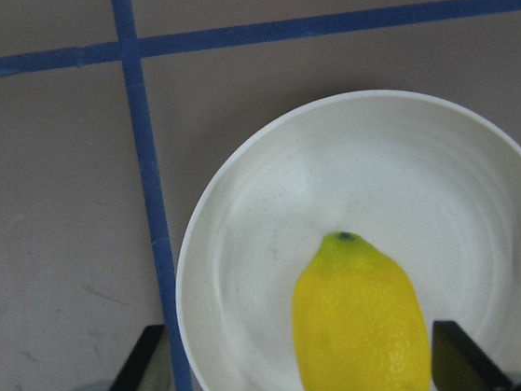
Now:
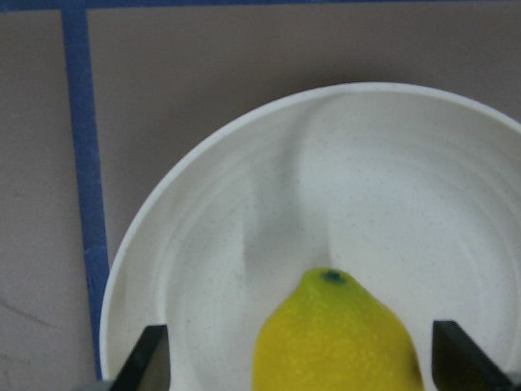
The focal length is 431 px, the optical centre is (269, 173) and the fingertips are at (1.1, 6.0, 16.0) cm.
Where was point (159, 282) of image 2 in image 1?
[213, 260]
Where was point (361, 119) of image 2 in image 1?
[354, 119]
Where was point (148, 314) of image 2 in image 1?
[207, 286]
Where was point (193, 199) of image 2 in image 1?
[234, 192]
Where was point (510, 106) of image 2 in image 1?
[466, 99]
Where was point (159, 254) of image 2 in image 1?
[212, 237]
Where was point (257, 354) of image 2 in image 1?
[295, 300]
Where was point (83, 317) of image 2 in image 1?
[155, 296]
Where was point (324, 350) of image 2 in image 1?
[345, 284]
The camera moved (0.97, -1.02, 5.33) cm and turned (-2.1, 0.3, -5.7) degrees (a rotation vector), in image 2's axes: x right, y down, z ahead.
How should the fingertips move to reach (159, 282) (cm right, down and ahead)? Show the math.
In image 1: (213, 260)
Lens distortion: small
Without the rotation = (213, 260) rotated by (2.1, -0.3, 5.7) degrees = (204, 238)
Disparity in x = 204 - 159 = 45 px
Pixels from centre = 204 - 269 = -65 px
Depth = (focal length * move right - pixels from centre * move ahead) / disparity = (431 * 0.97 - (-65) * 5.33) / 45 = (418.07 - (-346.45)) / 45 = 764.52 / 45 = 17.0 cm
Right of the camera = (x - centre x) * depth / focal length = (159 - 269) * 17.0 / 431 = -4.3 cm
Down from the camera = (y - centre y) * depth / focal length = (282 - 173) * 17.0 / 431 = 4.3 cm
Offset = (right, down, depth) - fingertips = (-4.3, 4.3, 17.0) - (1.1, 6.0, 16.0) = (-5.4, -1.7, 1.0) cm
Between the fingers? no
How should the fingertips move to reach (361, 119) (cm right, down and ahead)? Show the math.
In image 1: (354, 119)
Lens distortion: small
Without the rotation = (354, 119) rotated by (2.1, -0.3, 5.7) degrees = (358, 112)
Disparity in y = 112 - 119 = -7 px, too small to triangulate
Depth: about 16.2 cm
Right of the camera = (x - centre x) * depth / focal length = (361 - 269) * 16.2 / 431 = 3.5 cm
Down from the camera = (y - centre y) * depth / focal length = (119 - 173) * 16.2 / 431 = -2.0 cm
Offset = (right, down, depth) - fingertips = (3.5, -2.0, 16.2) - (1.1, 6.0, 16.0) = (2.4, -8.0, 0.2) cm
Between the fingers? no
